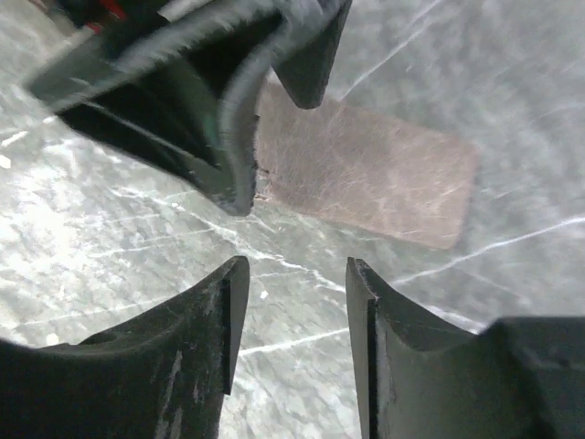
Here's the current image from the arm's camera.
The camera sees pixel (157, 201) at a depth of 0.251 m.
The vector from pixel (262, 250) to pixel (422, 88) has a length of 0.149 m.
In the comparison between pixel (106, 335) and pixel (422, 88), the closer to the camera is pixel (106, 335).
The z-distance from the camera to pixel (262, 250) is 0.254 m.
